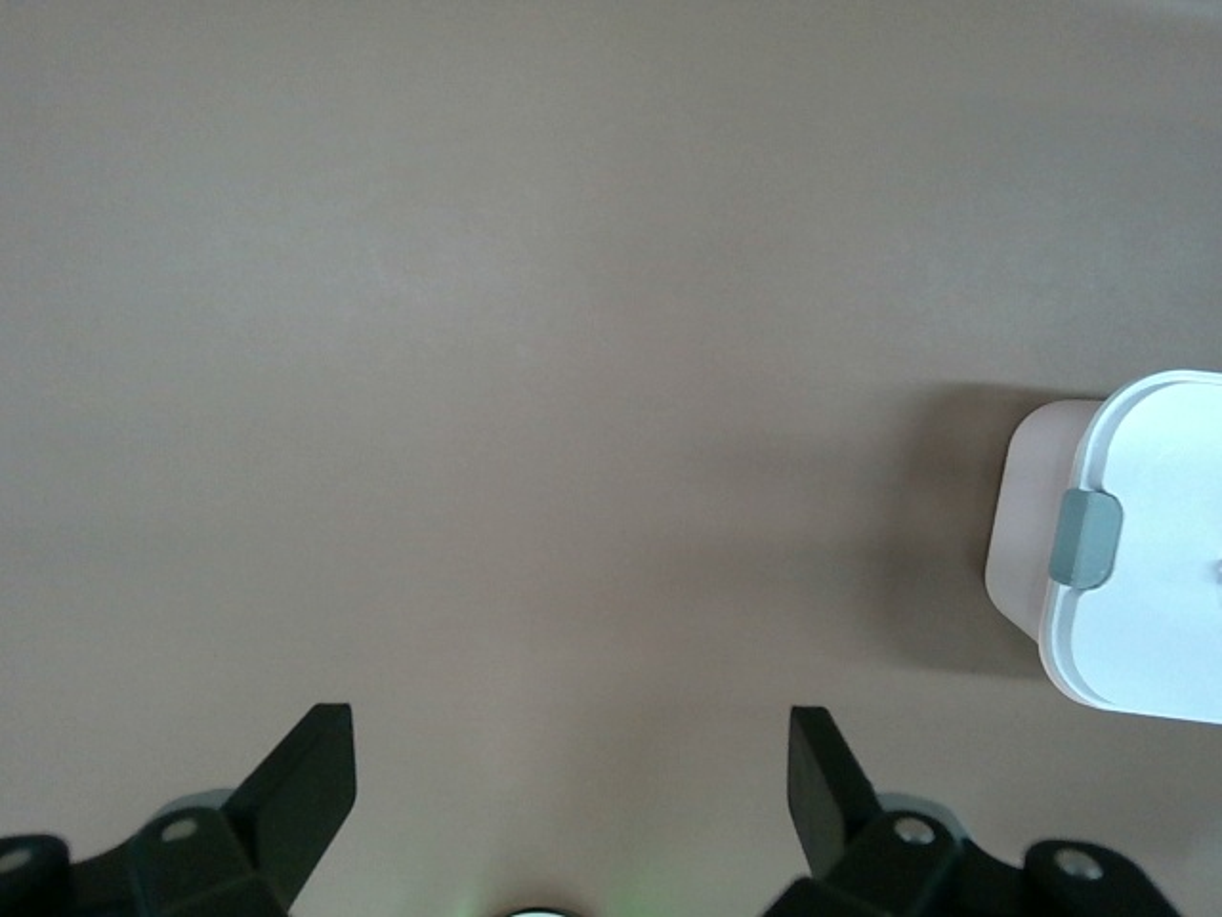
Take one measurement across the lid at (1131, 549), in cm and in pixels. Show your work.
Real size ≈ 22.8 cm
Endpoints: (1131, 384), (1131, 711)
Size in pixels = 711 − 384 = 327 px
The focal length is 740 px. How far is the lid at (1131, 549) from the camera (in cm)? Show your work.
Depth = focal length × real size / size in pixels = 740 × 22.8 / 327 = 51.6 cm
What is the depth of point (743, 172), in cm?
59.9
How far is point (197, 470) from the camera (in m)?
0.62
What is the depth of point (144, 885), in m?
0.09
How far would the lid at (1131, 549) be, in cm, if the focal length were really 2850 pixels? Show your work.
Depth = focal length × real size / size in pixels = 2850 × 22.8 / 327 = 198.7 cm
